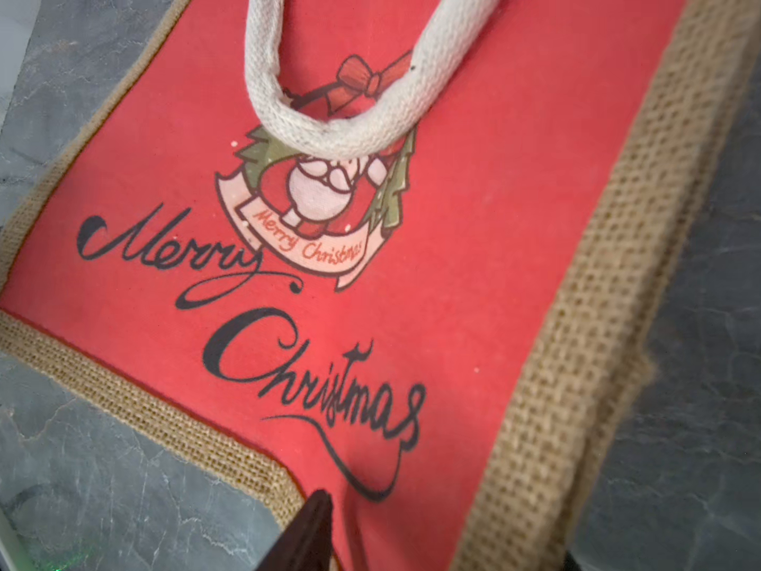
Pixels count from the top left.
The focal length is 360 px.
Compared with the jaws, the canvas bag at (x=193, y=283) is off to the left.
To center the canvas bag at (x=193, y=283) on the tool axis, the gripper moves 0.088 meters left and 0.033 meters up.
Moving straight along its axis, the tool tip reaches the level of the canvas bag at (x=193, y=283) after 0.068 meters.
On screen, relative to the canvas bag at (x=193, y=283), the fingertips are lower.
